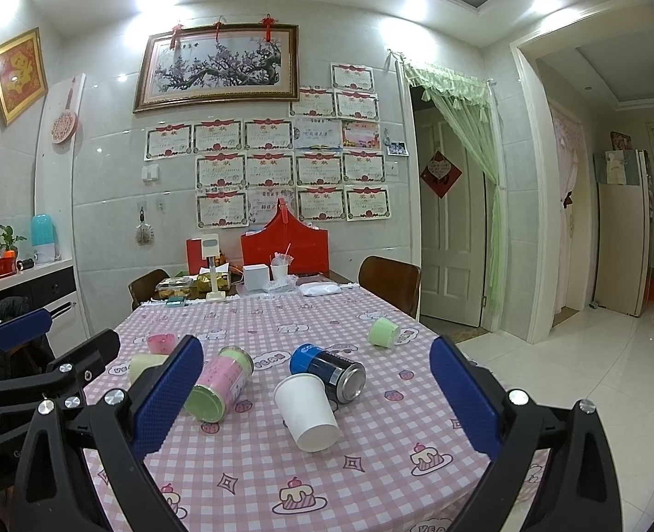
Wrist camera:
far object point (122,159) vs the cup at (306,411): point (122,159)
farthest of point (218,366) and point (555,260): point (555,260)
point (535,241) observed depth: 1.7 meters
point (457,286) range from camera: 2.4 meters
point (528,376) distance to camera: 1.4 meters
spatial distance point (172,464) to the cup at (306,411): 0.2 meters
